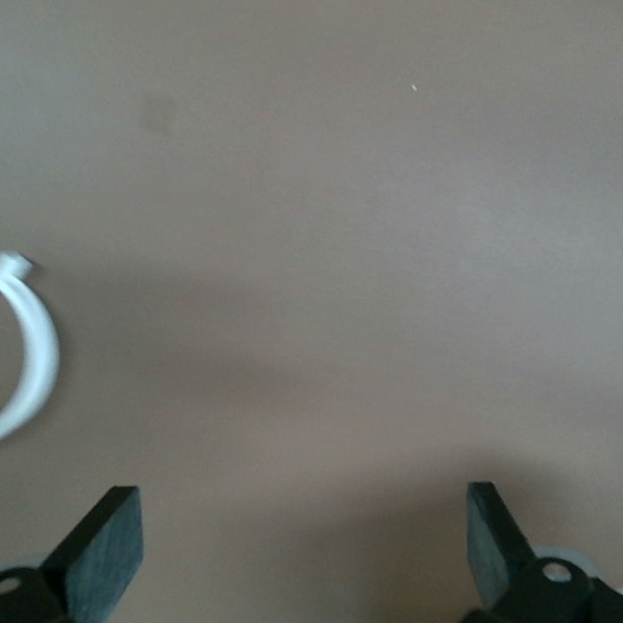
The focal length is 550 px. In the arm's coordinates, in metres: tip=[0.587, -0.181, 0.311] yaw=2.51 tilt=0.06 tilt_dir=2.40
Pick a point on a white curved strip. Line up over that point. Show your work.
White curved strip: at (10, 266)
Spot straight below the gripper: (308, 325)
Offset right in the picture ≈ -0.244 m
Offset up in the picture ≈ 0.057 m
Picture right, in the arm's axes = (cos(yaw), sin(yaw)) = (cos(2.51), sin(2.51)) = (-0.807, 0.590)
Picture up, in the arm's axes = (-sin(yaw), cos(yaw)) = (-0.590, -0.807)
Move = offset right * picture right + offset up * picture up = -0.244 * (-0.807, 0.590) + 0.057 * (-0.590, -0.807) = (0.163, -0.190) m
Target = tip + move = (0.587, -0.181) + (0.163, -0.190) = (0.750, -0.371) m
Length of the move = sqrt(0.163^2 + (-0.190)^2) = 0.250 m
Lined up to begin with (within 0.02 m)? 0.250 >= 0.02, so no
